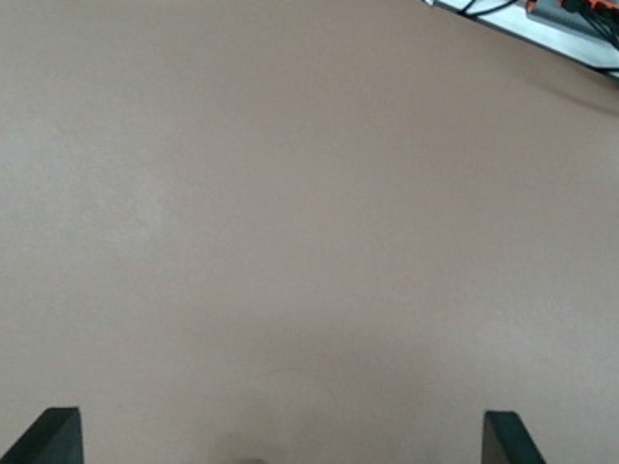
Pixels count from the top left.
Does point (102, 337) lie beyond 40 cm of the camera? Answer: yep
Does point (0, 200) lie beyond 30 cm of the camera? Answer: yep
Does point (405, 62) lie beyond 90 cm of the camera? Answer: nope
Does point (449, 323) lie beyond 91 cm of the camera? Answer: nope
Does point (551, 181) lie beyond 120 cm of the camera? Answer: nope
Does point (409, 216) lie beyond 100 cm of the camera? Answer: nope
